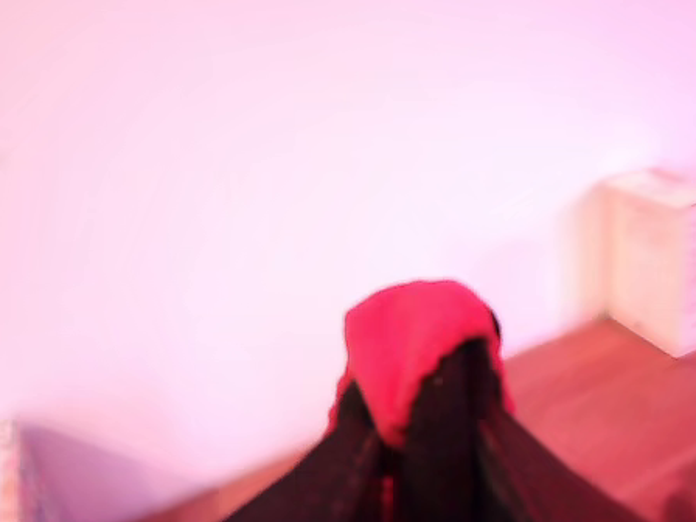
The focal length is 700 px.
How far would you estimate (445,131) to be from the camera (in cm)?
51.8

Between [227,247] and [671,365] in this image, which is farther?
[671,365]

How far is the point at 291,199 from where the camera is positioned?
1.621 ft

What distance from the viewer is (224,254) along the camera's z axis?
49.2cm

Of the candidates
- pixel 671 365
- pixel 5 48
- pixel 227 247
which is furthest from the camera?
pixel 671 365

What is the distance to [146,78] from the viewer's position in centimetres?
42.7

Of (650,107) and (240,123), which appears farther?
(650,107)

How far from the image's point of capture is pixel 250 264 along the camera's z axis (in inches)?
19.82

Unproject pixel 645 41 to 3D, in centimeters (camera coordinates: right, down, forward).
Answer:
(24.1, -17.9, 55.4)

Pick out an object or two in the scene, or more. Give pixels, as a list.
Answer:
- footbag [409,341]

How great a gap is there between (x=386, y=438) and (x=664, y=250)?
1.797 feet

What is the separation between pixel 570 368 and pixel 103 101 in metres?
0.435

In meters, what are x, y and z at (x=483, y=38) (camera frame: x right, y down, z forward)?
(0.098, -0.161, 0.499)

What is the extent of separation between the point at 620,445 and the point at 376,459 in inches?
19.05

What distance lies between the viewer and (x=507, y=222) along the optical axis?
1.894 ft

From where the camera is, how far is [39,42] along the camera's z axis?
40.0 cm

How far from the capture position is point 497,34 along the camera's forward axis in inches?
19.78

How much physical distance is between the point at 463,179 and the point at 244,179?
0.174 metres
